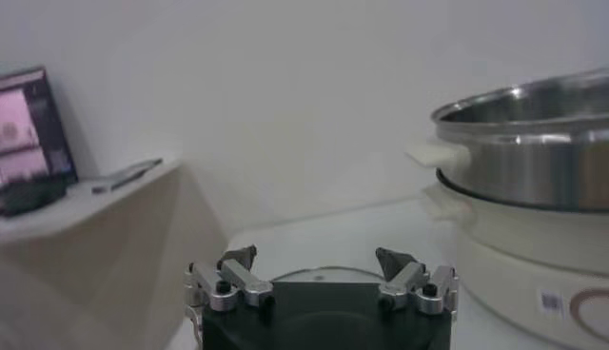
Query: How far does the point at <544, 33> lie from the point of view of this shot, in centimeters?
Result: about 59.5 centimeters
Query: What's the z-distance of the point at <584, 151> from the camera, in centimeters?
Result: about 23.2 centimeters
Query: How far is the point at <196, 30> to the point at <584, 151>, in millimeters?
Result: about 671 millimeters
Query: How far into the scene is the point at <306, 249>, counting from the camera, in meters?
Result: about 0.594 meters
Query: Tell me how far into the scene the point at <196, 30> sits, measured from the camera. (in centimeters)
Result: about 65.2 centimeters
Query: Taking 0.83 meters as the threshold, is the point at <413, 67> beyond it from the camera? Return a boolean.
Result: false
